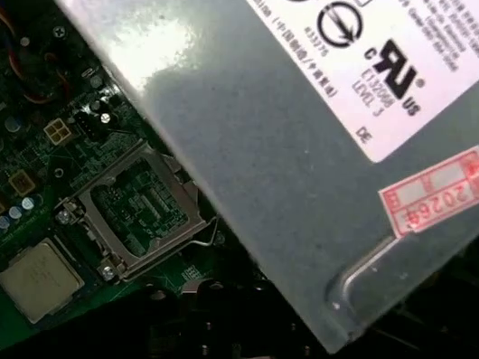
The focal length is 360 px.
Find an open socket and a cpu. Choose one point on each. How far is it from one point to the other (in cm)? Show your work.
Open socket: pixel (137, 208), depth ≈ 18.4 cm
Cpu: pixel (39, 280), depth ≈ 17.5 cm
Gap across the image ≈ 5.9 cm
Depth gap = 18.4 − 17.5 = 0.9 cm
Total distance = √(gap across the image² + depth gap²) = √(5.9² + 0.9²) = 6.0 cm
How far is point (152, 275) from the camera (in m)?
0.184
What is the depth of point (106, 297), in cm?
18.3
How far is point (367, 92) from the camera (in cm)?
4.5
